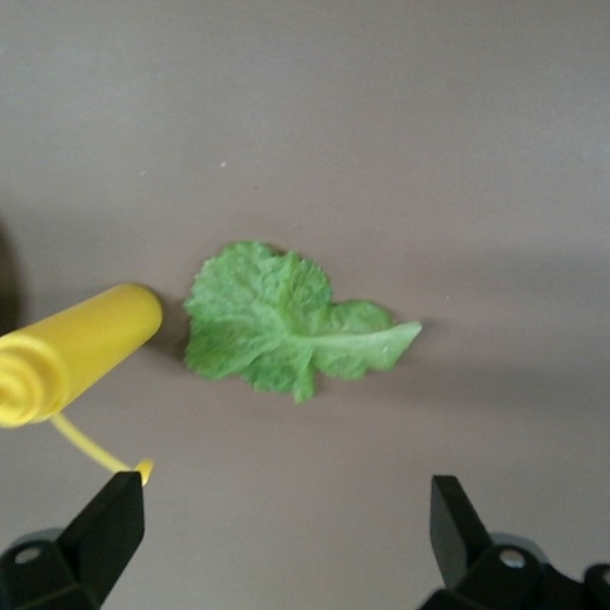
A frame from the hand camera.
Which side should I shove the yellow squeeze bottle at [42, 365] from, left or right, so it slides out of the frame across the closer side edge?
Right

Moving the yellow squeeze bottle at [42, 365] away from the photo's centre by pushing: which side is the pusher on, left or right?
Right

